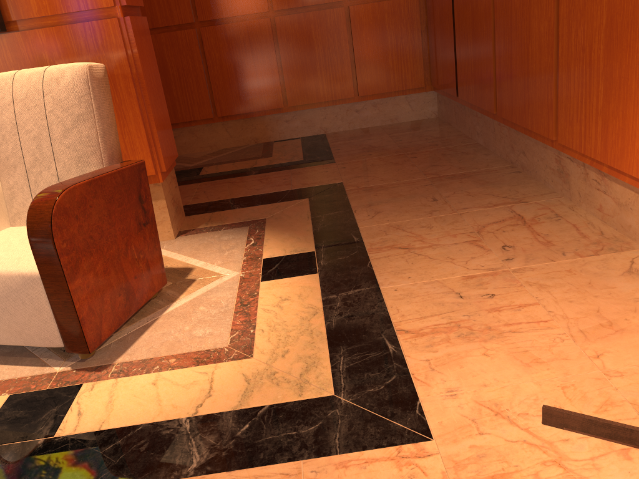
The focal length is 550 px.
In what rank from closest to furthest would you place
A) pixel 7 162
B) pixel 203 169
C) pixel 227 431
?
pixel 227 431 → pixel 7 162 → pixel 203 169

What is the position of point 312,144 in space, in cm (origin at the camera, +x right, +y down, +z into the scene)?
(-6, -62, 467)

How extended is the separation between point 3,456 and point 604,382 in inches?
64.3

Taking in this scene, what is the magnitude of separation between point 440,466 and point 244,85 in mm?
4020

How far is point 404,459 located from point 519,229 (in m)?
1.43

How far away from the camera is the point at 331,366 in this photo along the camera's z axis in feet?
5.56

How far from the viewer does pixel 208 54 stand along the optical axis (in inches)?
185

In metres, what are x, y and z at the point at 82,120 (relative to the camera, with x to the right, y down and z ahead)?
(-0.89, -0.37, 2.08)

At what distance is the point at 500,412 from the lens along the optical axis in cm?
141

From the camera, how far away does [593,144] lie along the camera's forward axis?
2307 millimetres

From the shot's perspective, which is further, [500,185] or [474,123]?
[474,123]

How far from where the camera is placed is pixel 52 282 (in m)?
1.80

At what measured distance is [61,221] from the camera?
1.76 m

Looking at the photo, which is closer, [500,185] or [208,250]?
[208,250]

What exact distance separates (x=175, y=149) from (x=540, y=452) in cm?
242

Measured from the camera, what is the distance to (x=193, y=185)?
3.93 metres

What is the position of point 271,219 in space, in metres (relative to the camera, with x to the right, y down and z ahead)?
(-0.27, 0.01, 3.04)

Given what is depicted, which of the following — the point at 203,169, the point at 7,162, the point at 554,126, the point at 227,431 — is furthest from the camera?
the point at 203,169

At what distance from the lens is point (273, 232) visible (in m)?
2.83

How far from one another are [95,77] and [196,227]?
1.17 metres

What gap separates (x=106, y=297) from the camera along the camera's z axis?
196 cm

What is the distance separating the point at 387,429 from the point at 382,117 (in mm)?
3889
